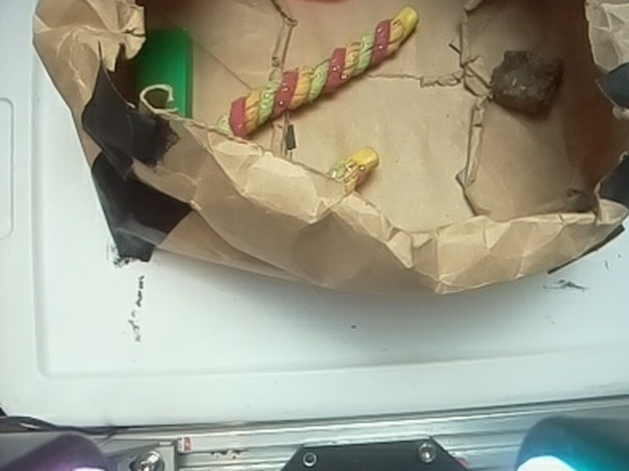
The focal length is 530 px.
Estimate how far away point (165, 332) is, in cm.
29.1
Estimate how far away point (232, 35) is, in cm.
30.1
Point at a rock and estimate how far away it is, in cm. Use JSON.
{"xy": [526, 77], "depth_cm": 27.3}
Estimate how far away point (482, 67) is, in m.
0.293
